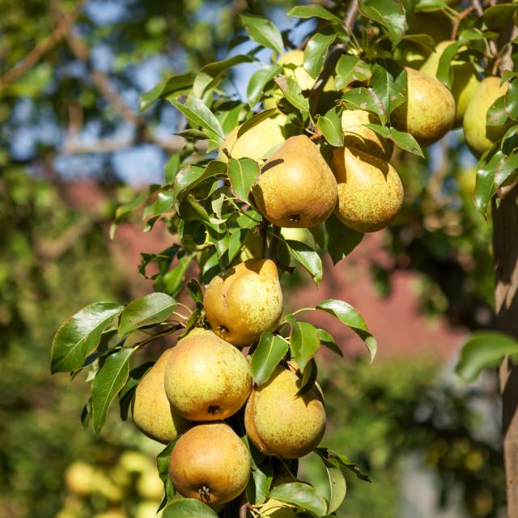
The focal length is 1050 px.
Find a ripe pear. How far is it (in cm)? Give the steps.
Position in the image: (296, 185)
Edge pixels: (291, 226), (302, 135)
Span in the image = sqrt((302 - 291)^2 + (226 - 135)^2) = 92 px
Actual span ≈ 7.7 cm
Depth = focal length * actual span / span in the image = 1050 * 7.7 / 92 = 87.9 cm
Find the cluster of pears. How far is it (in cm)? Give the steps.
Position in the image: (227, 390)
Edge pixels: (205, 502), (252, 259)
Span in the image = sqrt((252 - 205)^2 + (502 - 259)^2) = 248 px
Actual span ≈ 20.7 cm
Depth = focal length * actual span / span in the image = 1050 * 20.7 / 248 = 87.6 cm
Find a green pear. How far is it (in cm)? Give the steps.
Position in the image: (284, 416)
Edge pixels: (272, 374), (298, 457)
Span in the image = sqrt((298 - 272)^2 + (457 - 374)^2) = 87 px
Actual span ≈ 7.3 cm
Depth = focal length * actual span / span in the image = 1050 * 7.3 / 87 = 88.1 cm
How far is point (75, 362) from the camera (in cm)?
93.0
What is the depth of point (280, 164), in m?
0.886
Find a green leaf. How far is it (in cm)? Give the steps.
Position in the image: (108, 385)
Edge pixels: (94, 430), (123, 348)
Span in the image = sqrt((123 - 94)^2 + (430 - 348)^2) = 87 px
Actual span ≈ 7.7 cm
Depth = focal length * actual span / span in the image = 1050 * 7.7 / 87 = 92.9 cm
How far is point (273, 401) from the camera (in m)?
0.869
